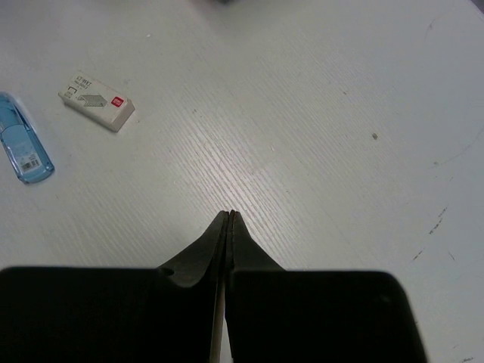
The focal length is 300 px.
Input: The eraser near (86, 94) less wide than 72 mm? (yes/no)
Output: Yes
